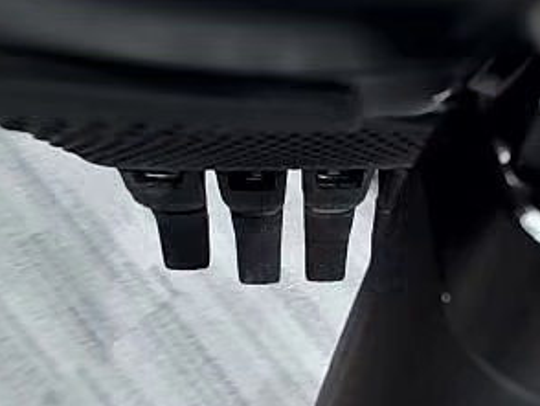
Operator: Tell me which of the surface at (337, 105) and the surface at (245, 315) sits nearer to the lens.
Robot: The surface at (337, 105).
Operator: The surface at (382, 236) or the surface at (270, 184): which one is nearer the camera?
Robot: The surface at (382, 236).
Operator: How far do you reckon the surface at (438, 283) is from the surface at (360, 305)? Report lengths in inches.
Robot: 0.6 inches.
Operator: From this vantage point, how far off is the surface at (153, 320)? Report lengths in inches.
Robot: 23.2 inches.
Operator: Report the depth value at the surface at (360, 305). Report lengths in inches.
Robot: 2.8 inches.
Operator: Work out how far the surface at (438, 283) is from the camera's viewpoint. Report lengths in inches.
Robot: 2.3 inches.
